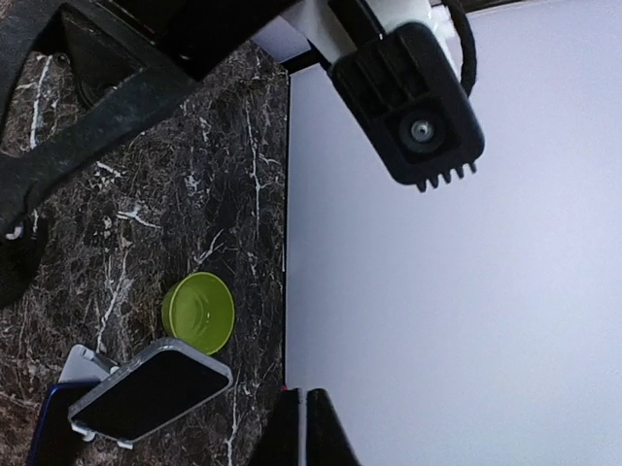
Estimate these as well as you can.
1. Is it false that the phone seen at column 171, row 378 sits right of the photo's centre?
yes
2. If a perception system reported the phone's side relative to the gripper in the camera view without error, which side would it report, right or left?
left
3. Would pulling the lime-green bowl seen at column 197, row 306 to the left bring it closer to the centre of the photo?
no
